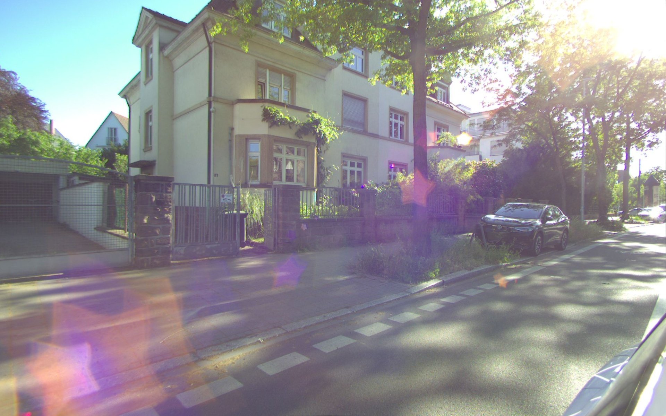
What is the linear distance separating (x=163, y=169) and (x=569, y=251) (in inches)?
655

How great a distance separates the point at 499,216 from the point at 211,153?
10.5 m

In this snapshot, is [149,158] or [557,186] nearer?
[149,158]

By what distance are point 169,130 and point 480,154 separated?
114 ft

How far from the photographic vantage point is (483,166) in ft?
79.2

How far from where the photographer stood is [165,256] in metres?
7.16

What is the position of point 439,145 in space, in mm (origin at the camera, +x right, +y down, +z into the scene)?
(7399, -3771, 23019)

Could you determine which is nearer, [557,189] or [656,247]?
[656,247]

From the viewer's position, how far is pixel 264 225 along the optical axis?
1031 centimetres

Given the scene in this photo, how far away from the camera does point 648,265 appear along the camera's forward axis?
345 inches

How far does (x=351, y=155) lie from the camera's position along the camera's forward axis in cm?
1847

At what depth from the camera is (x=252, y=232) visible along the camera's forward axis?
1187cm

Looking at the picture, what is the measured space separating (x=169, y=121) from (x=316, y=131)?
714cm

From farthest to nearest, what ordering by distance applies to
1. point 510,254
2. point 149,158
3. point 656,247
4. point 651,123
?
point 651,123 > point 149,158 > point 656,247 > point 510,254

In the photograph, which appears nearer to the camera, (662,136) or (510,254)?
(510,254)

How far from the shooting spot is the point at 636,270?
803 cm

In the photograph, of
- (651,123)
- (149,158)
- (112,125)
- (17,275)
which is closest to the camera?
(17,275)

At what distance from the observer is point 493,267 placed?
326 inches

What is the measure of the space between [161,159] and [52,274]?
10596mm

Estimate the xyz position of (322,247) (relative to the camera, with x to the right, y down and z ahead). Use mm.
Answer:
(-167, 1195, 9836)

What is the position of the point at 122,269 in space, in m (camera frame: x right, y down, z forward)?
(-3.98, 1.22, 6.64)

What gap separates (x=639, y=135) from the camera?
31281mm

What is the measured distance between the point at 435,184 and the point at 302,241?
23.8ft
